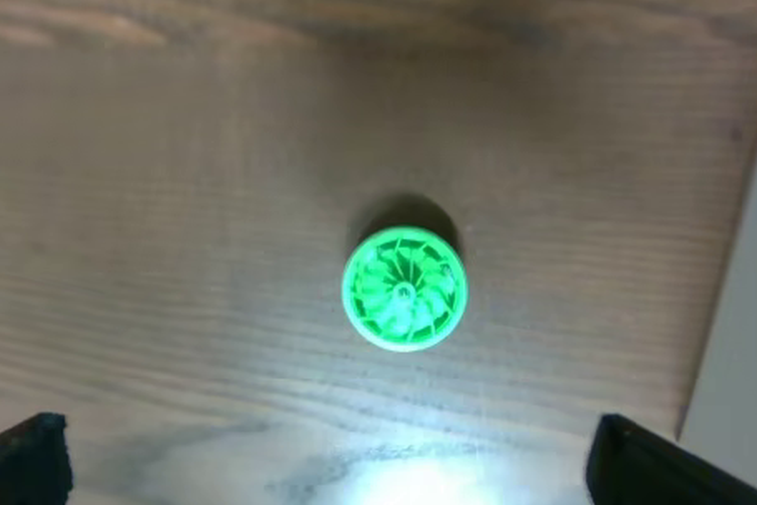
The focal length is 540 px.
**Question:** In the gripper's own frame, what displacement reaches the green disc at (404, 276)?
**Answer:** right 35 millimetres, down 35 millimetres, forward 126 millimetres

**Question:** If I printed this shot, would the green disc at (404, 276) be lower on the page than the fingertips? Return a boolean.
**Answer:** false

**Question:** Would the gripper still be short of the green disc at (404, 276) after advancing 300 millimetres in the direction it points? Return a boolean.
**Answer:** false

